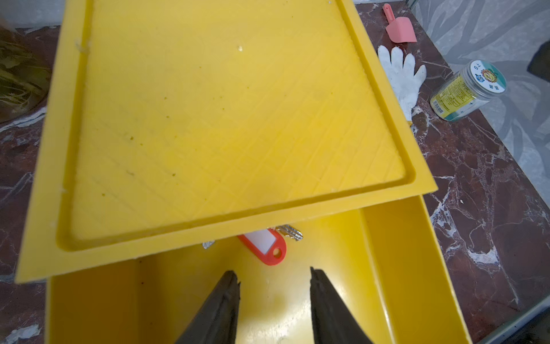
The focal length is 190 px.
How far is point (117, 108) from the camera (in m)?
0.09
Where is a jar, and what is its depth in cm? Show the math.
Position in the image: (476, 85)
Endpoints: (454, 75), (479, 106)
Size in the image = √((479 − 454)² + (106 − 75)²) = 40 px
Real size ≈ 7.8 cm
Depth = focal length × real size / size in the image = 190 × 7.8 / 40 = 37.0 cm
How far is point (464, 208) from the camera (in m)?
0.37
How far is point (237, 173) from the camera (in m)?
0.09
